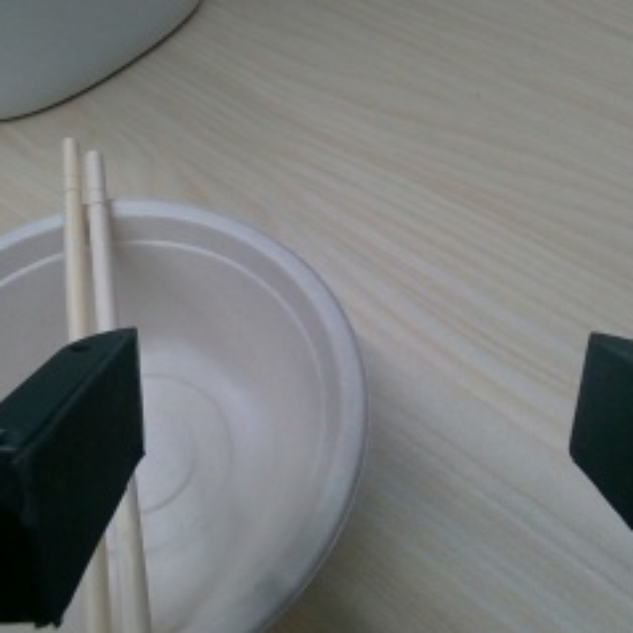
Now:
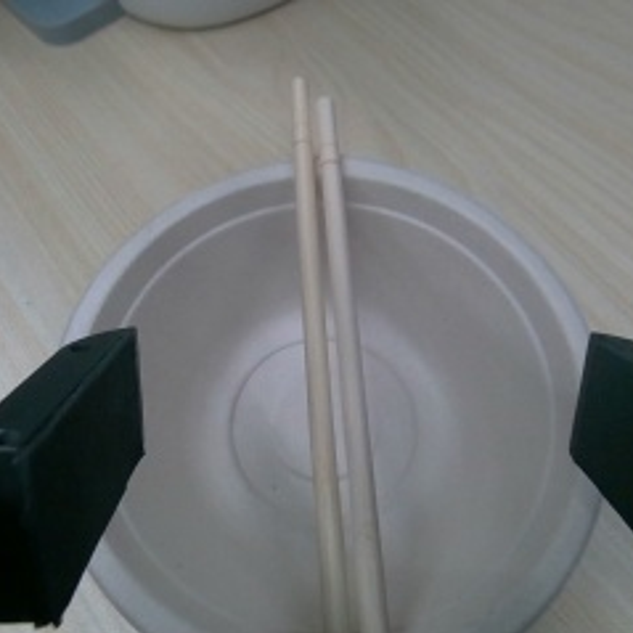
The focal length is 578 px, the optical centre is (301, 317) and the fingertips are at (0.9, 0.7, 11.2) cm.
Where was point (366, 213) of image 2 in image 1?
[144, 247]
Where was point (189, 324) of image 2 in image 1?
out of view
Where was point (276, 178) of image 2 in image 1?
[53, 227]
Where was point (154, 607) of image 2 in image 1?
out of view
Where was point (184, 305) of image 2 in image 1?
out of view
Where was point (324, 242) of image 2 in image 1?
[91, 277]
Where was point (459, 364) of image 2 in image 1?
[259, 374]
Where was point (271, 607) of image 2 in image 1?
out of view
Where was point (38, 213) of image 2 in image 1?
out of view
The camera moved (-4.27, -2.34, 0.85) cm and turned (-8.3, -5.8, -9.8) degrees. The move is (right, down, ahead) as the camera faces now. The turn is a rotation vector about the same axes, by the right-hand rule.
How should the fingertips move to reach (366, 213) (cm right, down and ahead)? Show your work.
Same point in image 1: (144, 247)
Lens distortion: small
Corrected for the turn = (144, 247) rotated by (8.3, 5.8, 9.8) degrees = (223, 141)
Disparity in x = 223 - 366 = -143 px
Pixels from centre = 223 - 301 = -78 px
Depth = (focal length * move right - pixels from centre * move ahead) / disparity = (578 * (-4.27) - (-78) * 0.85) / (-143) = (-2468.06 - (-66.3)) / (-143) = -2401.76 / (-143) = 16.8 cm
Right of the camera = (x - centre x) * depth / focal length = (366 - 301) * 16.8 / 578 = 1.9 cm
Down from the camera = (y - centre y) * depth / focal length = (213 - 317) * 16.8 / 578 = -3.0 cm
Offset = (right, down, depth) - fingertips = (1.9, -3.0, 16.8) - (0.9, 0.7, 11.2) = (1.0, -3.7, 5.6) cm
Is that point where the fingertips would close? no
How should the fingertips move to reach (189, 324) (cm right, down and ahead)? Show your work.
Same point in image 1: out of view, so can't triangulate
Estimated depth: about 16.9 cm
Right of the camera = (x - centre x) * depth / focal length = (189 - 301) * 16.9 / 578 = -3.3 cm
Down from the camera = (y - centre y) * depth / focal length = (324 - 317) * 16.9 / 578 = 0.2 cm
Offset = (right, down, depth) - fingertips = (-3.3, 0.2, 16.9) - (0.9, 0.7, 11.2) = (-4.2, -0.5, 5.7) cm
Is that point where the fingertips would close? no
